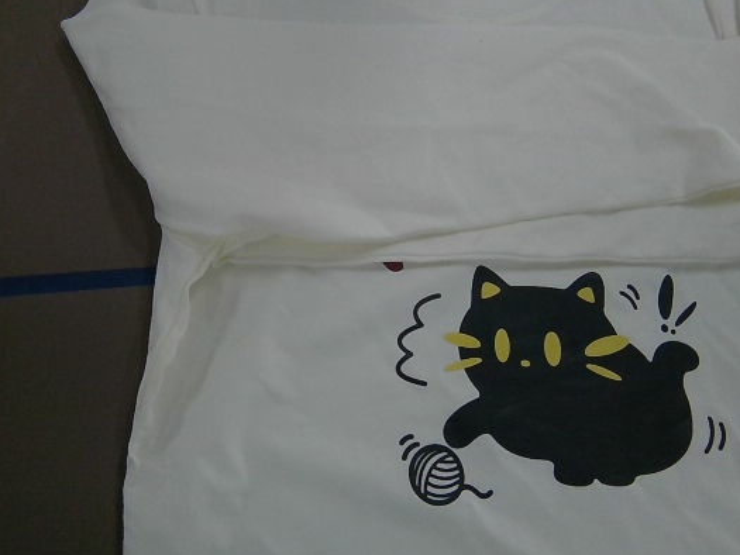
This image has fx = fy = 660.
Would the spot at [556, 331] be farther from the viewpoint than the shirt at [320, 514]? Answer yes or no.
=> Yes
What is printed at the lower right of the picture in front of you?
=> It is a black cartoon cat with yellow eyes and whiskers.
Given 50 centimetres, is the spot at [577, 513] nearer the camera than that? Answer yes or no.
=> Yes
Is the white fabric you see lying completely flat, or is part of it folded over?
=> Partly folded over
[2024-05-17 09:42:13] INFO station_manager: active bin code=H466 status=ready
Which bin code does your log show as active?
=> H466
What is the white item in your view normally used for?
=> Wearing as clothing
